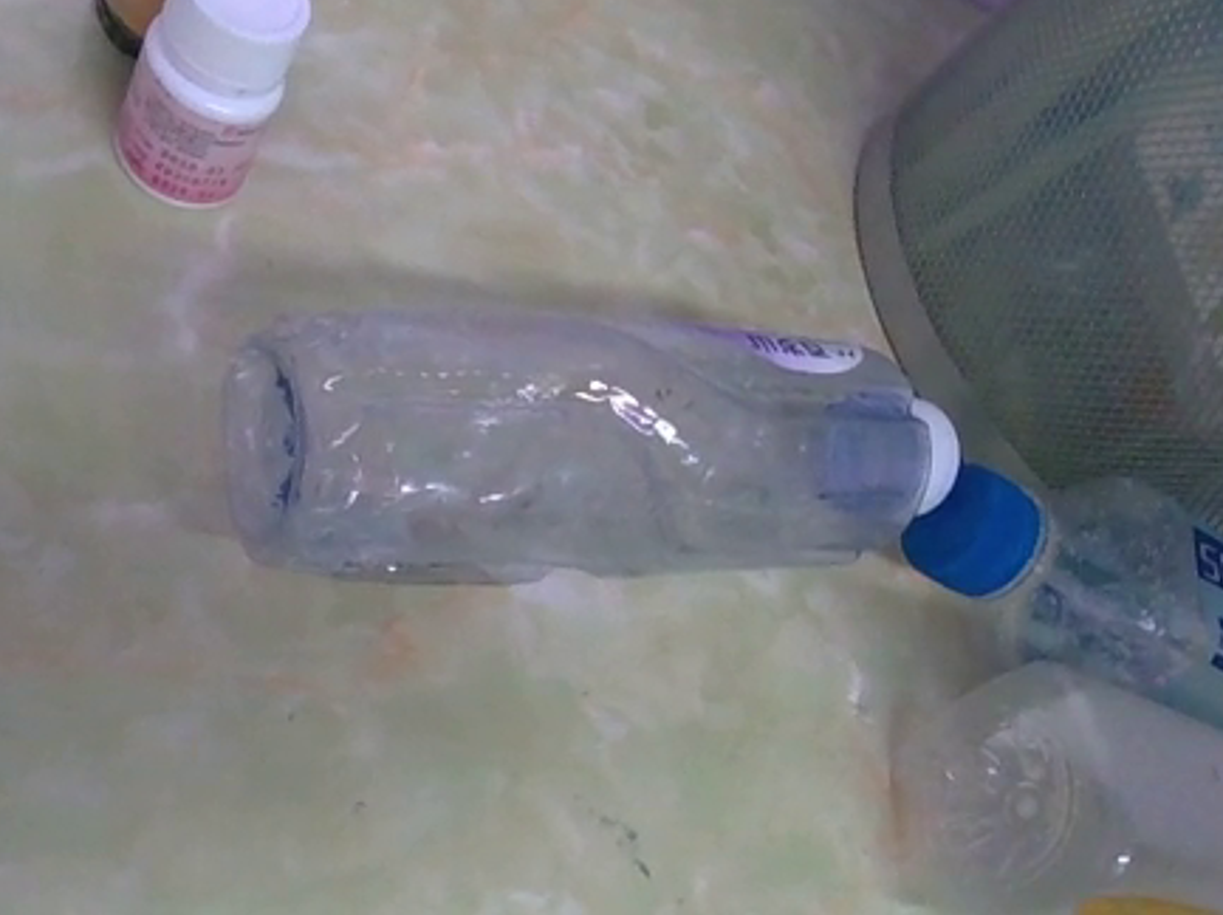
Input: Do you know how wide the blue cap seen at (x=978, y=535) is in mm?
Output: 31 mm
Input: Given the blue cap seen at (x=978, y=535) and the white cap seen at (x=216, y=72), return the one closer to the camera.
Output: the white cap
